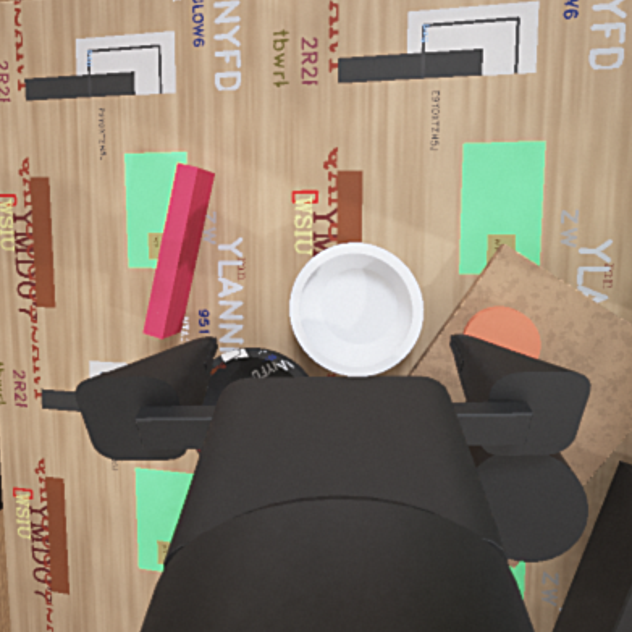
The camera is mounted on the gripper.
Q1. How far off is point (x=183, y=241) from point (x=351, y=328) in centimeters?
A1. 10.0

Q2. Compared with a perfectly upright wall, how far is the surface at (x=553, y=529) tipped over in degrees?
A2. 90

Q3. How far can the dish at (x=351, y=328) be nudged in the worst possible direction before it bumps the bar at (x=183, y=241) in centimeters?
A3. 6.3

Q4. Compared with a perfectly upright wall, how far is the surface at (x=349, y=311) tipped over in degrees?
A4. 90

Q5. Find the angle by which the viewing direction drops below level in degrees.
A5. 74

